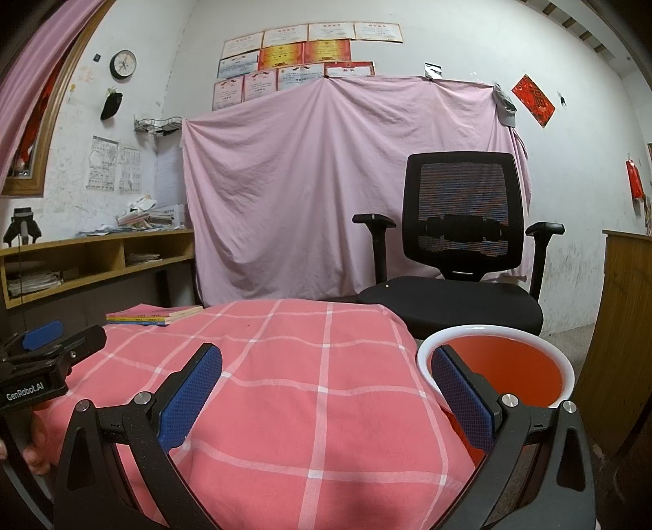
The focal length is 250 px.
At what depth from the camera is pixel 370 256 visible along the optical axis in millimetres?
1131

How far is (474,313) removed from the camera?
47.8 cm

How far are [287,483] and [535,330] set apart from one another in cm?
52.5

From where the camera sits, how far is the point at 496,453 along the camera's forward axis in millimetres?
42

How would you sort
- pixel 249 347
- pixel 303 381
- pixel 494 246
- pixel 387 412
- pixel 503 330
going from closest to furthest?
pixel 387 412
pixel 303 381
pixel 249 347
pixel 503 330
pixel 494 246

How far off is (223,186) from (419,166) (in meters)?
0.94

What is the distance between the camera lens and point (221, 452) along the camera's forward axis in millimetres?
140

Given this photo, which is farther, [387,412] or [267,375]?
[267,375]

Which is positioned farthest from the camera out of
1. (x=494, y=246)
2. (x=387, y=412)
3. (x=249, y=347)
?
(x=494, y=246)

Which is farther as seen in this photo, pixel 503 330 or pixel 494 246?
pixel 494 246

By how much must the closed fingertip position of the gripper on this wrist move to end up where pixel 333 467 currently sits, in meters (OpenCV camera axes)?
(0.006, 0.099, 0.007)

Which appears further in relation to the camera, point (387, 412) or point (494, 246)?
point (494, 246)

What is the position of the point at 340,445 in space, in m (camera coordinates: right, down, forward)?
(0.013, 0.132, 0.158)

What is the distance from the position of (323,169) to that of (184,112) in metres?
1.00

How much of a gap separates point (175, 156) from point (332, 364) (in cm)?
152.3

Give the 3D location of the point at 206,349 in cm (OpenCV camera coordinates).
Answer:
(-5.1, 3.4, 9.8)

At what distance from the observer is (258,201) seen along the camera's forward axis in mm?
1183

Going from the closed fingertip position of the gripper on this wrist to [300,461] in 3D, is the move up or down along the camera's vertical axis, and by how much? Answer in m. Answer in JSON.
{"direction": "down", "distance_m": 0.098}

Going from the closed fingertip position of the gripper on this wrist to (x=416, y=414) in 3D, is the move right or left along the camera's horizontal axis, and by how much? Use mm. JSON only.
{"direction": "right", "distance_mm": 83}

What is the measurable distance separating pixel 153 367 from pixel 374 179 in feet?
3.66

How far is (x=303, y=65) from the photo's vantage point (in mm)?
1051

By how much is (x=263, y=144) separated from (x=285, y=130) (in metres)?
0.13

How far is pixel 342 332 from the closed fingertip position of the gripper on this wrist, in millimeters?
237

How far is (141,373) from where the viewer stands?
0.23 meters

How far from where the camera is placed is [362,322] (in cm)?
38.1

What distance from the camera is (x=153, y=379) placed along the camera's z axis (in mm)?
229

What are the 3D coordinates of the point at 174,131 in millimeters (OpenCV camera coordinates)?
(-930, -875, 1178)
